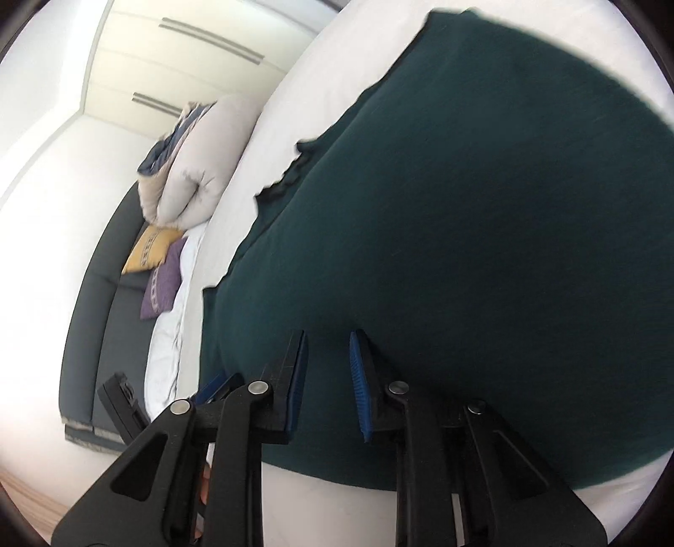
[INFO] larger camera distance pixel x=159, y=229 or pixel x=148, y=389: pixel x=159, y=229
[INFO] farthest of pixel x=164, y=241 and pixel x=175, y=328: pixel x=164, y=241
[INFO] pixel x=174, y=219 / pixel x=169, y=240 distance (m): 0.13
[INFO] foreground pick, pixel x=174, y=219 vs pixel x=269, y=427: pixel x=269, y=427
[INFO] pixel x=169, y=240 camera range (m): 1.37
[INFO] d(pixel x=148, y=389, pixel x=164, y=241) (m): 0.87
